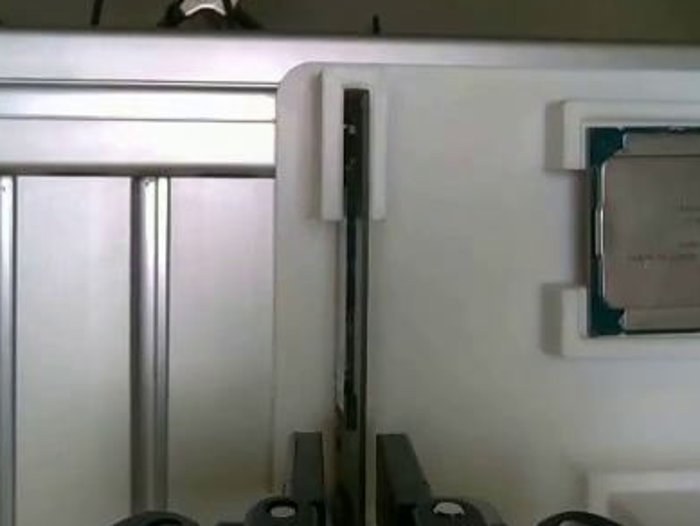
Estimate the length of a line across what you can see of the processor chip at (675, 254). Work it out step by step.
Real size ≈ 5.0 cm
Opposite edges: (675, 128), (675, 330)
Size in pixels = 330 - 128 = 202 px
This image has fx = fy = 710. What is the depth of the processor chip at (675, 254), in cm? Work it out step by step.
Distance from the camera = focal length × real size / size in pixels = 710 × 5.0 / 202 = 17.6 cm
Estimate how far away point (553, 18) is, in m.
1.064
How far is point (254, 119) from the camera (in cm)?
18.7
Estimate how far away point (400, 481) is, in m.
0.122
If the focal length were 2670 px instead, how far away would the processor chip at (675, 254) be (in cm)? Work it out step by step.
Distance from the camera = focal length × real size / size in pixels = 2670 × 5.0 / 202 = 66.1 cm
